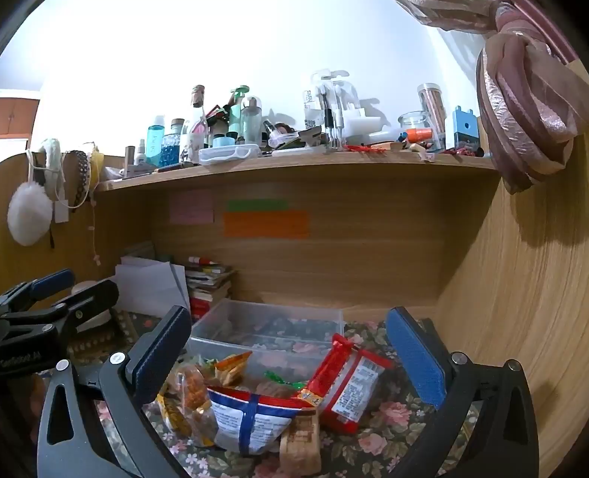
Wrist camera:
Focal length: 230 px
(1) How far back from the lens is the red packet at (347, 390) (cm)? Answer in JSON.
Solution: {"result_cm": 23.2}
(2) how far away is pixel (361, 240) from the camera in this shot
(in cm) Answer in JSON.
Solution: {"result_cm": 48.8}
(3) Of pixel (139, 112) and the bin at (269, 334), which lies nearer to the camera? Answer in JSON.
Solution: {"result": "bin at (269, 334)"}
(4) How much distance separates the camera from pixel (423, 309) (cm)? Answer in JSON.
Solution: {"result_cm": 47.8}
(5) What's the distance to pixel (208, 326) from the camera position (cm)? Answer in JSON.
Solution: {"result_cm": 39.5}
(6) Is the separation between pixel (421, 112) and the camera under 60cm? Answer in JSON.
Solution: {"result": true}
